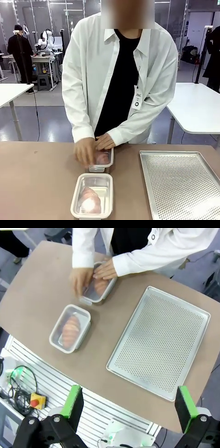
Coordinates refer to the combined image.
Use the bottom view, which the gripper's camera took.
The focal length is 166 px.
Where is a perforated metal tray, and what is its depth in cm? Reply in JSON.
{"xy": [159, 340], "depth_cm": 67.3}
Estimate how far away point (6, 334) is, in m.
1.739
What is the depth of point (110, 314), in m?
0.710
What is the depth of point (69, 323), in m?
0.680
